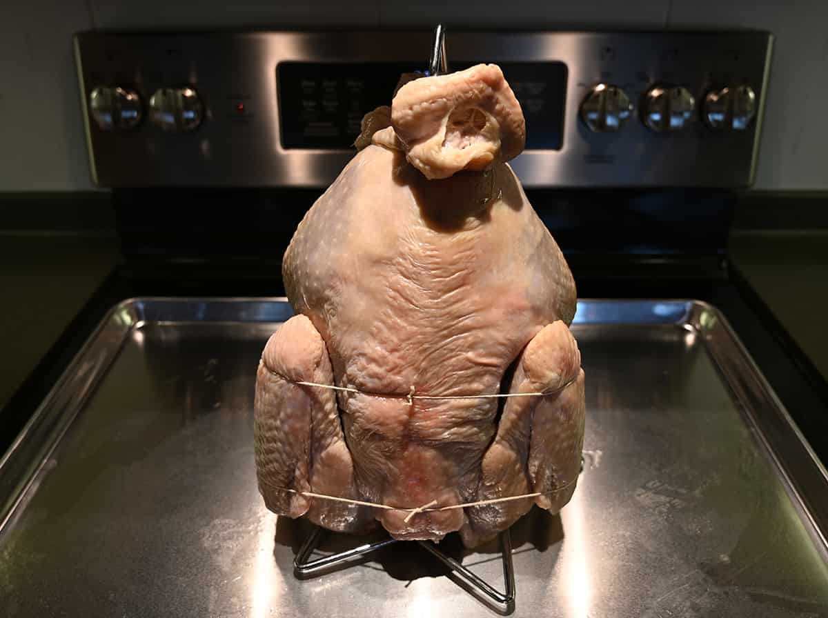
> i need the depth for the oven knob at (176,109)
No need to be exact.
1.3 m
> As seen in the photo, which lies farther from the camera: the raw turkey at (424,329) or the oven control panel?
the oven control panel
> Need depth of the point at (261,312) from the camera. No need to be exact.
1.3 m
